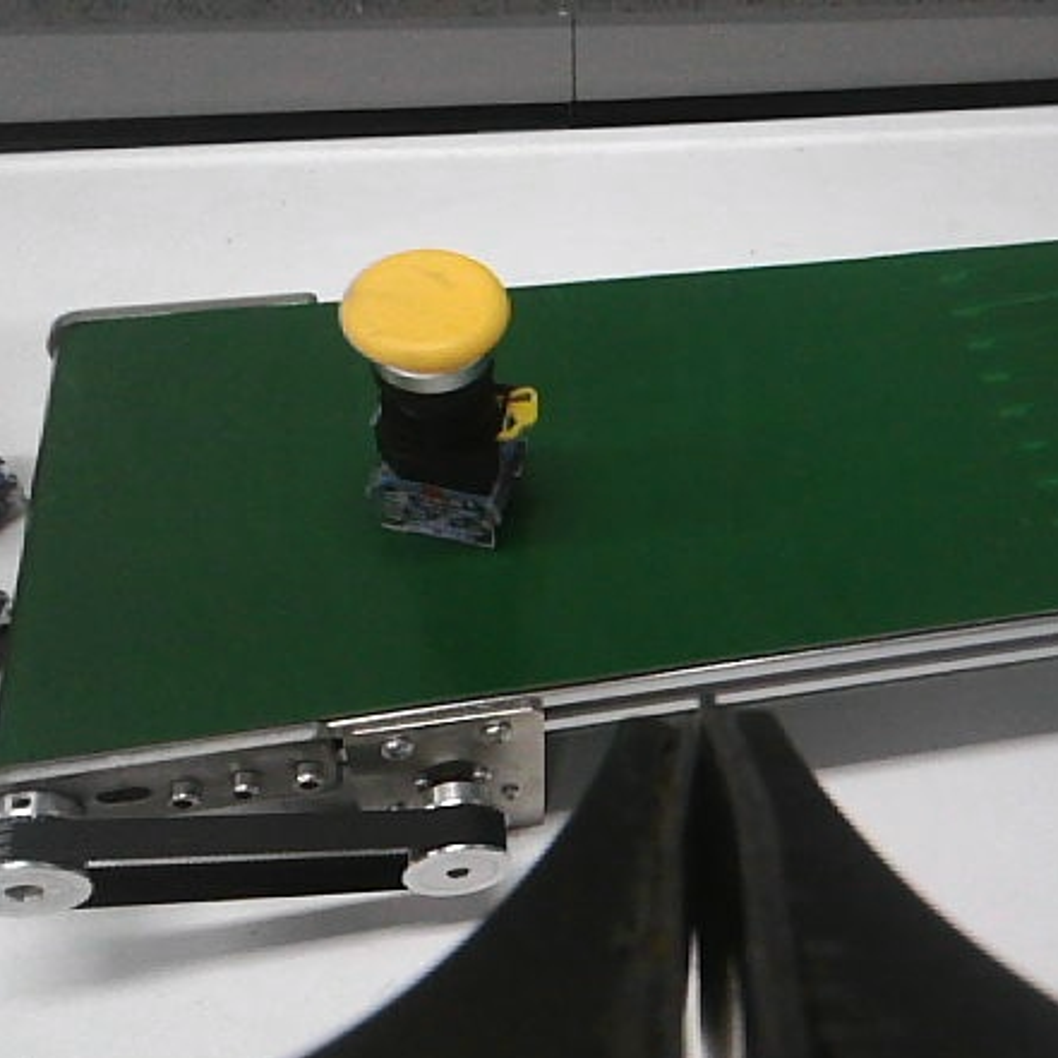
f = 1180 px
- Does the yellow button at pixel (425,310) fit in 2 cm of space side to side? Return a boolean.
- False
